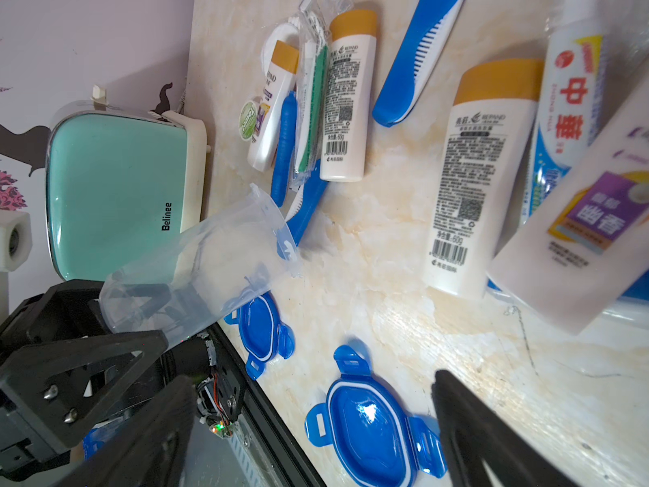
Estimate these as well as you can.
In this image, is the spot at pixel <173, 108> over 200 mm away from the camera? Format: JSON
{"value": true}
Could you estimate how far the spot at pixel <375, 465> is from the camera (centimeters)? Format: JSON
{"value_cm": 23.5}
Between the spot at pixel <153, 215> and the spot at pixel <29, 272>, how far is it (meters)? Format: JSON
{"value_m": 0.329}
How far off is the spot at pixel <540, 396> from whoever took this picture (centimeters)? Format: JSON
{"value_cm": 15.8}
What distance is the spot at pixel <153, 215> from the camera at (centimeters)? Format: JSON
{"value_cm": 40.0}
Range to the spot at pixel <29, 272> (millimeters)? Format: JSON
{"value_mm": 494}
